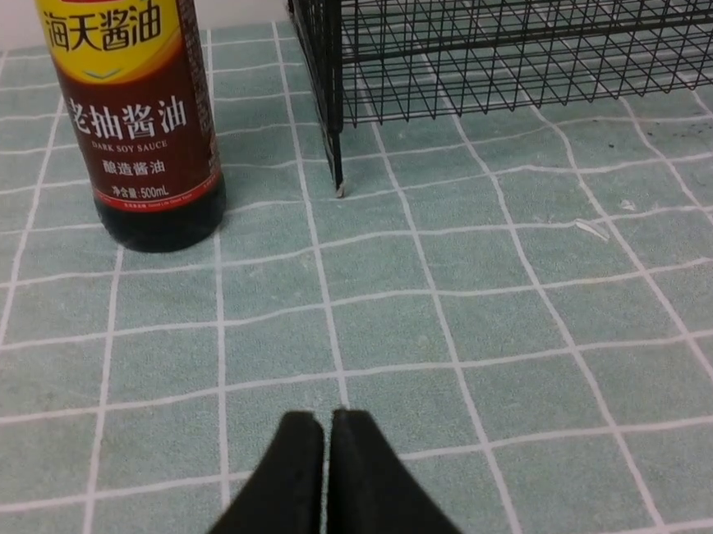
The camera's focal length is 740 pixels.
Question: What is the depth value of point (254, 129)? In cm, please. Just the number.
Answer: 42.7

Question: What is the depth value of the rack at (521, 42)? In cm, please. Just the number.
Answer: 50.9

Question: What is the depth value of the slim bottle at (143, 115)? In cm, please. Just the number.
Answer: 29.6

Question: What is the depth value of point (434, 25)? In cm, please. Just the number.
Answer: 53.2

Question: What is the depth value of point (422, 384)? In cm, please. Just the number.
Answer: 28.5

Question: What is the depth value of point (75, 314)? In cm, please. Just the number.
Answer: 31.3

